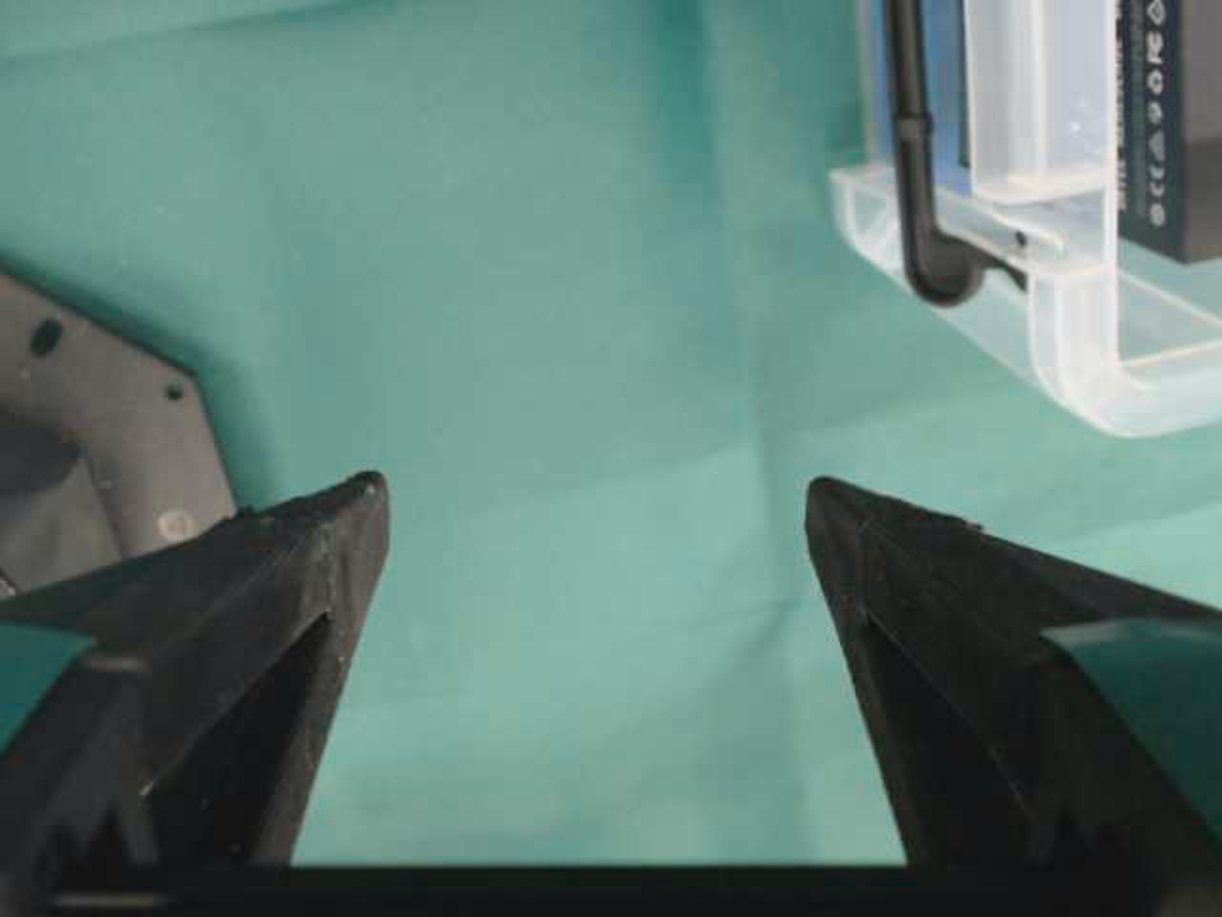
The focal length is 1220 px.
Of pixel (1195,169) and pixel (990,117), pixel (990,117) is higher.
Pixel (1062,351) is 0.17 m above the table.
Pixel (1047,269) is 0.17 m above the table.
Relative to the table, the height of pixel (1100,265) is 0.18 m.
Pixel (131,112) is 0.00 m above the table.
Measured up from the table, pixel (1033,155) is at 0.17 m.
